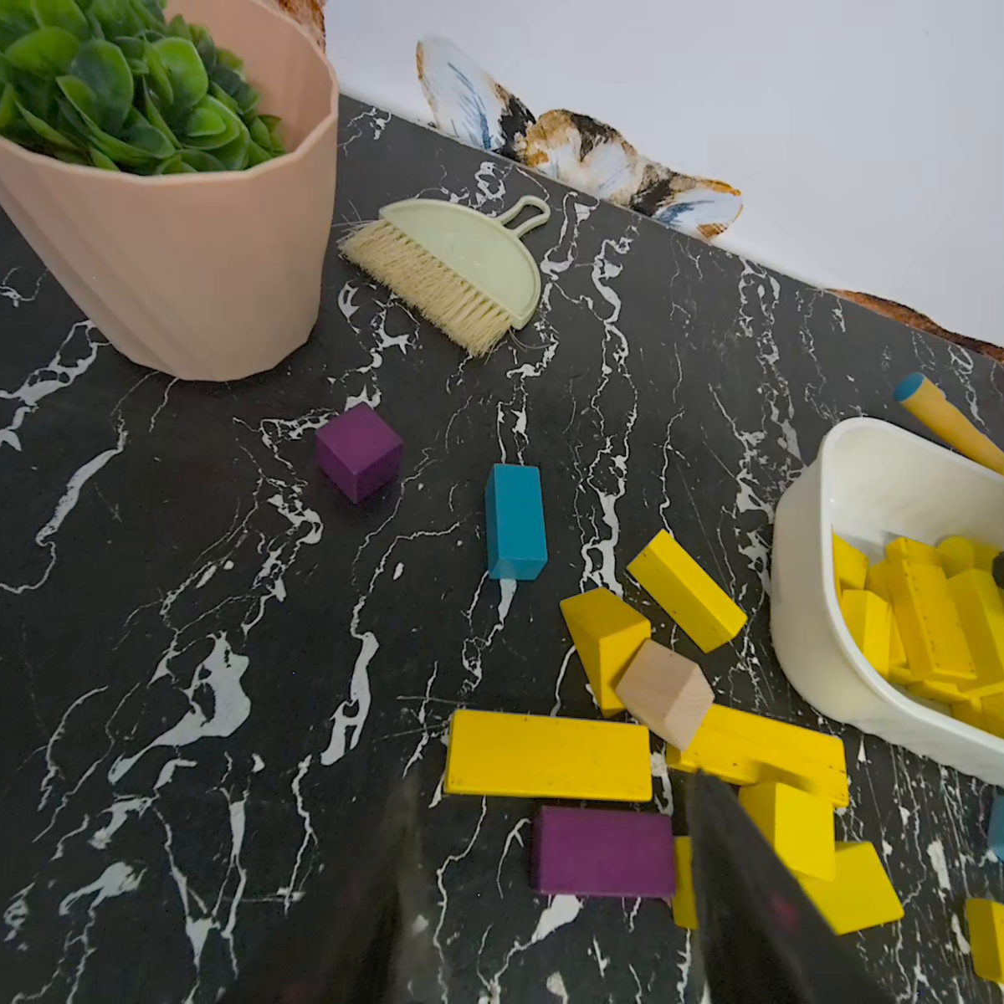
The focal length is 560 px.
Any idea how wide the tan cube at pixel (666, 692) is in mm?
39 mm
The purple block at pixel (604, 852) is how far from the yellow bar at pixel (515, 755) in mm?
51 mm
Next: overall length of the purple block at pixel (604, 852). [mm]
59 mm
Estimate the actual length of the yellow bar at pixel (515, 755). [mm]
89 mm
Straight-line distance, the white tray at pixel (883, 486) to the tan cube at pixel (666, 692) in mm?
210 mm
What's the z-distance of the yellow cube at pixel (794, 817) from the camera in mm?
243 mm
